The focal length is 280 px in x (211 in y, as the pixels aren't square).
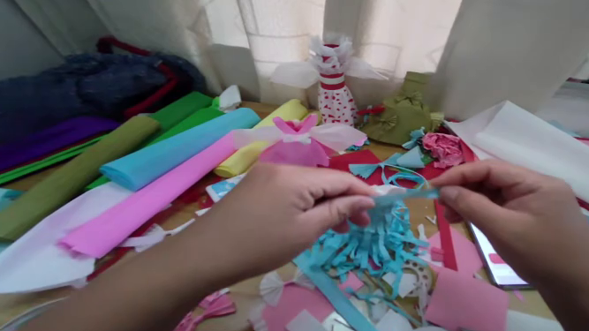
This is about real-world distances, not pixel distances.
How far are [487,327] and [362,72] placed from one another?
480 mm

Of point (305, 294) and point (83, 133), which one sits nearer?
point (305, 294)

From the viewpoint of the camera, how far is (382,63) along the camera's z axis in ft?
1.536

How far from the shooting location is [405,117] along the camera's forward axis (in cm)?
45.9

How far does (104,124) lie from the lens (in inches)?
21.89

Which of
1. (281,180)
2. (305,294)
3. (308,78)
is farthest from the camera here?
(308,78)

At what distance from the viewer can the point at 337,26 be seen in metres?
0.404

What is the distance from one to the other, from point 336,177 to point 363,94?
1.522 ft

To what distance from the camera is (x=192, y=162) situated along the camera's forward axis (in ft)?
1.457

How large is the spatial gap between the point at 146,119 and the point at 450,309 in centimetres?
56.0

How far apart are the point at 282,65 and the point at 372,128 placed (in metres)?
0.225

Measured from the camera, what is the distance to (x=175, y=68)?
1.908ft

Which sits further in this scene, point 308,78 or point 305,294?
point 308,78

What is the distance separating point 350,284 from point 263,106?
1.652 feet

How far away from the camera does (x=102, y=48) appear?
2.126ft

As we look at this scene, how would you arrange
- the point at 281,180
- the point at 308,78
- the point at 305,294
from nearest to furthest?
1. the point at 281,180
2. the point at 305,294
3. the point at 308,78

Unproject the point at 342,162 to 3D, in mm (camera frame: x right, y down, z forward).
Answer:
(84, -7, 485)

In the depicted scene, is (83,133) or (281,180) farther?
(83,133)

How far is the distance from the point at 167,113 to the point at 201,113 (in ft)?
0.188

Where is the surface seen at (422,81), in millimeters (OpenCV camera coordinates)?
(232, -205, 453)

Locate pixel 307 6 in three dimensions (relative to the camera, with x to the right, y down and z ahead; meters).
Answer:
(0.018, -0.362, 0.444)

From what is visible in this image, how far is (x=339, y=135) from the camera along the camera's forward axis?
40.7 cm

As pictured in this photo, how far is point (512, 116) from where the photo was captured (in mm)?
434
